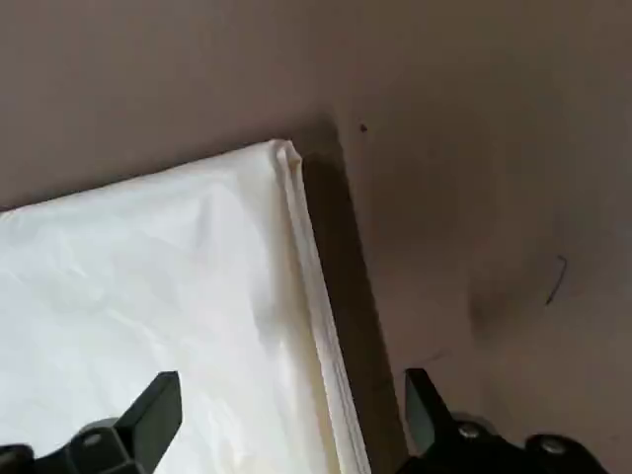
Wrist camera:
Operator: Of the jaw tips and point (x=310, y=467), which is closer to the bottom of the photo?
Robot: Point (x=310, y=467) is nearer the bottom of the photo than the jaw tips.
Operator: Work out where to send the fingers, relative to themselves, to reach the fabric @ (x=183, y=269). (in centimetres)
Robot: Go 6.1 cm to the left, 3.4 cm up and 4.7 cm forward.
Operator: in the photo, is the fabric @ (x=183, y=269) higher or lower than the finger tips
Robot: The fabric @ (x=183, y=269) is higher in the photo.
